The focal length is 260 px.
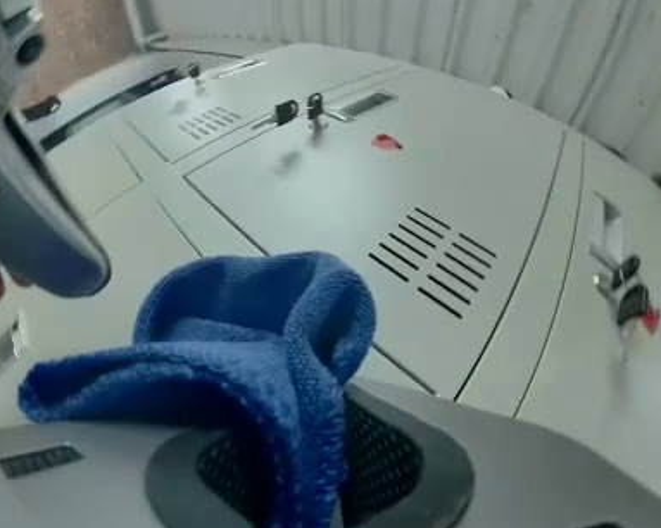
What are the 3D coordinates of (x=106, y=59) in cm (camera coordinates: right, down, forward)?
(-320.5, -288.4, 233.2)

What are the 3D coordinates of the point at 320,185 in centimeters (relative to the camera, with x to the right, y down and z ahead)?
(-0.8, -6.1, 19.7)

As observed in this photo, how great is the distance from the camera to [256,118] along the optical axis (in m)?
0.267

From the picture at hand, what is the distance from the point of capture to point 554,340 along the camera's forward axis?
0.415 ft

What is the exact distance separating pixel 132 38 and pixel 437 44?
167.45 inches

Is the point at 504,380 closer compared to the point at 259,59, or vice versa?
the point at 504,380

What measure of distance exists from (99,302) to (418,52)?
5.833 ft

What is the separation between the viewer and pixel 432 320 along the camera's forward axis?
0.137 m

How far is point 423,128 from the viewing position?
9.96 inches

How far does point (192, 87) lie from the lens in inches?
13.84

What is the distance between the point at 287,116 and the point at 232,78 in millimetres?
263

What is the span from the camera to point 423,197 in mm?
191

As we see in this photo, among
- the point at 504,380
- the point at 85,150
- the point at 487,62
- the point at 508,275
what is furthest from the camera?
the point at 487,62

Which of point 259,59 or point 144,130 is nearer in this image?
point 144,130

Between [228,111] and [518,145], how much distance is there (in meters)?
0.350

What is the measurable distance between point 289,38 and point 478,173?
2.338 m

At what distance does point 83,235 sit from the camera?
0.266 ft

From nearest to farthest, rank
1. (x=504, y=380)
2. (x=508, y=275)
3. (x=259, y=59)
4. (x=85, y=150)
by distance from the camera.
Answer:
1. (x=504, y=380)
2. (x=508, y=275)
3. (x=85, y=150)
4. (x=259, y=59)

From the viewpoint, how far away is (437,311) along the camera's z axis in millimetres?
140

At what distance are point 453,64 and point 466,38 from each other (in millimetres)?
164

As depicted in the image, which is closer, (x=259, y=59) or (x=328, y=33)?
(x=259, y=59)

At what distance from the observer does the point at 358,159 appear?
0.217 meters

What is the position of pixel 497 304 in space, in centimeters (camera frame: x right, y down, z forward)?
(9.9, 2.5, 14.1)
